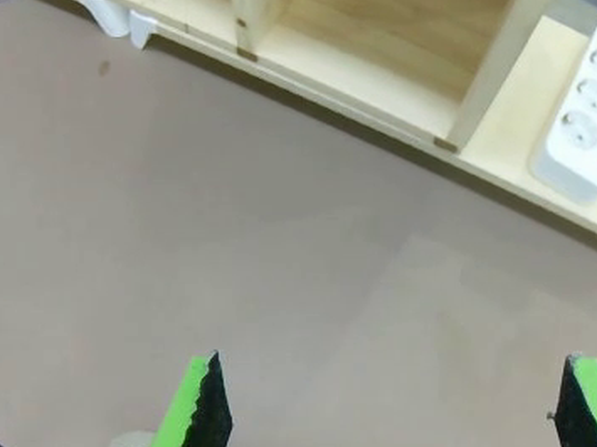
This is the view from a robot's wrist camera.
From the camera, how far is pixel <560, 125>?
0.471m
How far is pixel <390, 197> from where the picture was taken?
0.547m
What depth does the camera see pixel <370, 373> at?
0.496m
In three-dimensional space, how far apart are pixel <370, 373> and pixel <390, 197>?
0.160m
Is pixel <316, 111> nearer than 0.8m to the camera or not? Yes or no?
yes
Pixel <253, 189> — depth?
0.548m
